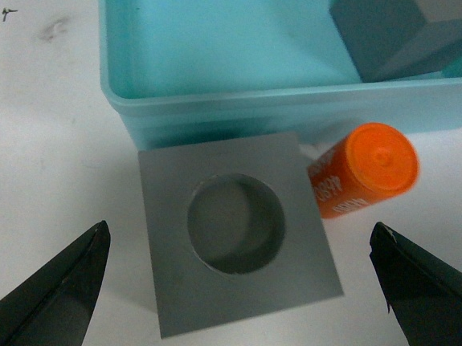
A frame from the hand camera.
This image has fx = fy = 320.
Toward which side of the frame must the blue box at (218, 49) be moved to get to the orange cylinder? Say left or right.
right
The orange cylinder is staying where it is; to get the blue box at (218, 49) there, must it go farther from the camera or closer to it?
closer
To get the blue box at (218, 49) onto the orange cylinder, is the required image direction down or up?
down
